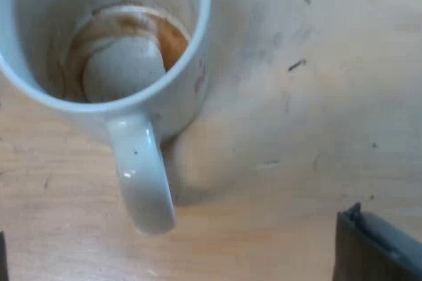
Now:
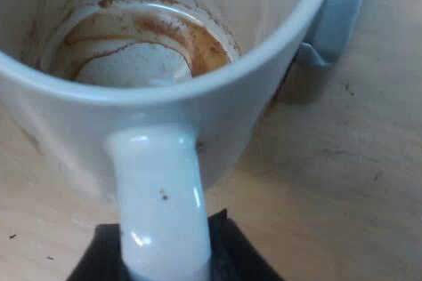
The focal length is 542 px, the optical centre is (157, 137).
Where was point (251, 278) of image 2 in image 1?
on the gripper
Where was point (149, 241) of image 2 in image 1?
moved
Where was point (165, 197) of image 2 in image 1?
moved
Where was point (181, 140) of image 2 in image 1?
moved
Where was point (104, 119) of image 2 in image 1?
moved
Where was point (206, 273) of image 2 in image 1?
moved
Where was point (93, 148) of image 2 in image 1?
moved
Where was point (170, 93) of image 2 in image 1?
moved
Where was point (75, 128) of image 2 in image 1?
moved
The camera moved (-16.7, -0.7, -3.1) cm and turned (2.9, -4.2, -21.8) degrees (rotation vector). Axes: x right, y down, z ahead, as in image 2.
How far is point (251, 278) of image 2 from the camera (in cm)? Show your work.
In image 1: it moves with the camera, so can't triangulate
Estimated depth ≈ 8.5 cm
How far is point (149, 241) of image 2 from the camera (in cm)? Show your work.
In image 1: it moved, so can't triangulate
Estimated depth ≈ 9.2 cm
